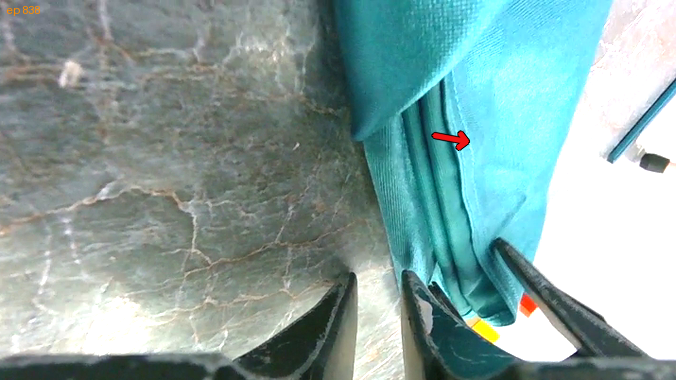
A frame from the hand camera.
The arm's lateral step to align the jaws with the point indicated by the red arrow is three centimetres right.
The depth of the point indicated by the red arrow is twelve centimetres.
